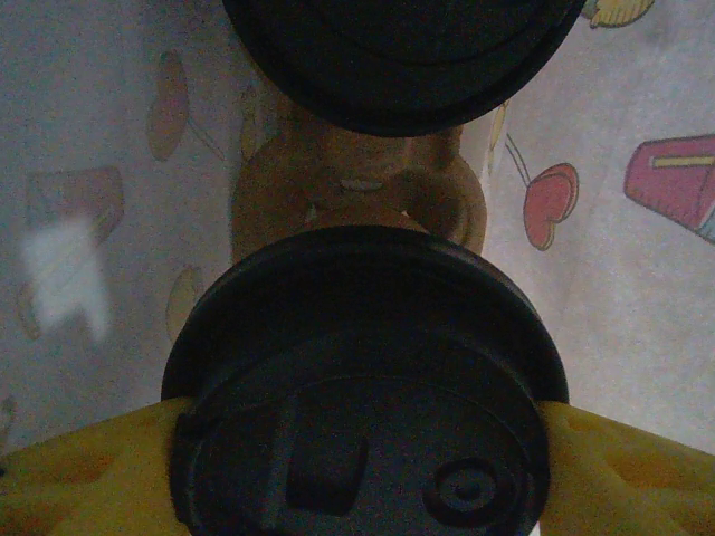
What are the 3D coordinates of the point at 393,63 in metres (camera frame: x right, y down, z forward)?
(0.008, -0.044, 0.094)

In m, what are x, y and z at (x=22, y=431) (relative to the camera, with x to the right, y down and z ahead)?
(-0.077, 0.038, 0.100)

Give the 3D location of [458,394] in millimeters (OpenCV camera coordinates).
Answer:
(14, 18, 61)

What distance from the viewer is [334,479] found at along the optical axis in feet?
0.215

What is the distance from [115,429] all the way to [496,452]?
2.35 inches

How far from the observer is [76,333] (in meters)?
0.117

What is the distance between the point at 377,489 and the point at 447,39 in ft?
0.289

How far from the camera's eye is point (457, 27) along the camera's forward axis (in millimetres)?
90

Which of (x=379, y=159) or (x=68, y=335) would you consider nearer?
(x=68, y=335)

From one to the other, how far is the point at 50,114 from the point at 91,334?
0.059m

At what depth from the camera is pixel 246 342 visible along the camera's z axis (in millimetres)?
68

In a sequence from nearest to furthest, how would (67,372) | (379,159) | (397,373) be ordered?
(397,373), (67,372), (379,159)

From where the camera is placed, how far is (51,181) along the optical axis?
4.30 inches

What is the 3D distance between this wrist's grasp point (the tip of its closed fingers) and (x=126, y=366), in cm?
8.7

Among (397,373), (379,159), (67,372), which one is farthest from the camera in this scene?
(379,159)

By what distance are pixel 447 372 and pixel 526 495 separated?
25 mm

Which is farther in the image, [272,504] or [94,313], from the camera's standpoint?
[94,313]

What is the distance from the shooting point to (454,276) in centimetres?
7.3

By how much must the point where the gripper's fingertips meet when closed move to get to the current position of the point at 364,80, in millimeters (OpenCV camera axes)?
(0, -76, 4)

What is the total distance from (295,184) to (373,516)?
10.3 centimetres

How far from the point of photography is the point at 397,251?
0.072m

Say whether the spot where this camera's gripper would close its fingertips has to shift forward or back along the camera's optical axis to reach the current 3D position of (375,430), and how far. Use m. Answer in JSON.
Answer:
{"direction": "back", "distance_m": 0.030}

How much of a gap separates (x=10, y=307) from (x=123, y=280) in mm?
41

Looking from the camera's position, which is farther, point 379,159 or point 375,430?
point 379,159

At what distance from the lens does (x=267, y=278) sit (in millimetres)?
74

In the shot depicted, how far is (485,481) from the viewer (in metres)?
0.065

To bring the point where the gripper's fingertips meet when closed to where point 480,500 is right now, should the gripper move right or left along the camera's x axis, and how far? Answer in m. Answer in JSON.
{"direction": "right", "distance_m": 0.018}
